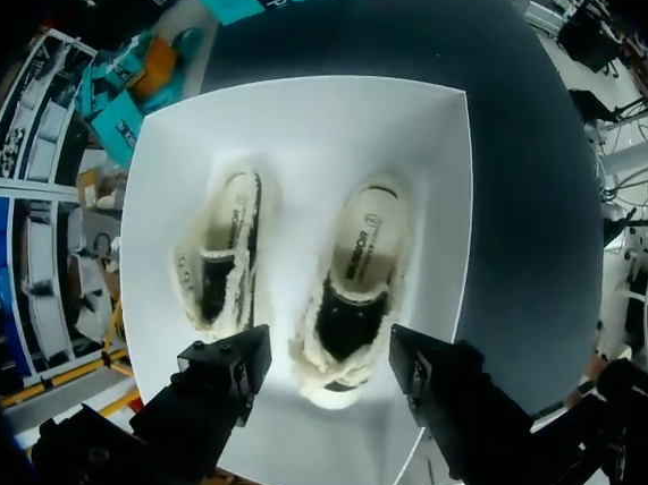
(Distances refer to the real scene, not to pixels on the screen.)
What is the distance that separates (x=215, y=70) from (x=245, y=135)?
0.23 meters

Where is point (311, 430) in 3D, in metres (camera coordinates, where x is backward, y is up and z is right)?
(-0.253, -0.255, -0.019)

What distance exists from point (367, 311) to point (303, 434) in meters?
0.21

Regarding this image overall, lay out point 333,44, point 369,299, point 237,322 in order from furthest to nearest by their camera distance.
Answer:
point 333,44 > point 237,322 > point 369,299

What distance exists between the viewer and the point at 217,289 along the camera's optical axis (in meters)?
0.23

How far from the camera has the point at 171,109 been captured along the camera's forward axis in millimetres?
171

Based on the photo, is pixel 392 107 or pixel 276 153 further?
pixel 276 153

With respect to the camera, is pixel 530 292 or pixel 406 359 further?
pixel 530 292

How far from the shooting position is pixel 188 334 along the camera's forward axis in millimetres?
275

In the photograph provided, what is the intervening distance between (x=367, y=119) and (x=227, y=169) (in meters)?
0.18

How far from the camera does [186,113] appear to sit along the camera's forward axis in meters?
0.18

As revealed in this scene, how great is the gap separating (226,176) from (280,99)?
139 mm

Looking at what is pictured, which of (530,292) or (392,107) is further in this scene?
(530,292)

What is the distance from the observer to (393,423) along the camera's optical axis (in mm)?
221

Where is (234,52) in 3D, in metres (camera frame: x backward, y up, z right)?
(-0.313, 0.348, -0.166)

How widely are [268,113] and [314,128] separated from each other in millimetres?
51

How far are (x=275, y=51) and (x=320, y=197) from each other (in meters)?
0.27

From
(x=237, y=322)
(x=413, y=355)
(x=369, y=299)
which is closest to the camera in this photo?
(x=413, y=355)

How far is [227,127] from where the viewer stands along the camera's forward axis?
225 millimetres

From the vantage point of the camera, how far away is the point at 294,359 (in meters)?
0.22

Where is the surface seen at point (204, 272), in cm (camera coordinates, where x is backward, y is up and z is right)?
(-23.2, -3.2, -12.7)

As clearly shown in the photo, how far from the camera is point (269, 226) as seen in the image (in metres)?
0.27

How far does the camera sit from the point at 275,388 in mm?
290
